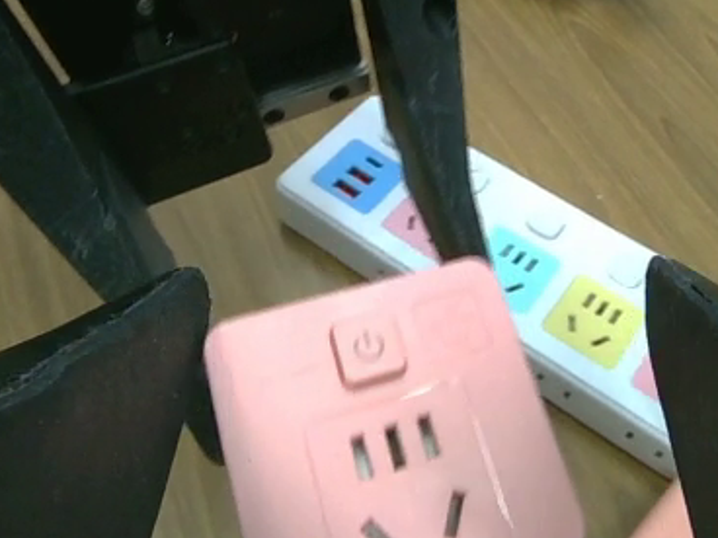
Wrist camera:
Prompt: Suppose the image is mirrored so that its left and right trade places. Is the white power strip then on the left or right side?
Response: left

Prompt: If you rotated the image a half turn, which side of the pink cube socket would the white power strip be on, right or left?
Response: left

Prompt: Suppose a sound pulse were emitted from the camera. Which would it hit later, the white power strip or the pink cube socket?
Response: the white power strip

Prompt: Someone says the white power strip is nearer to the camera than the pink cube socket. Are they right?
Response: no

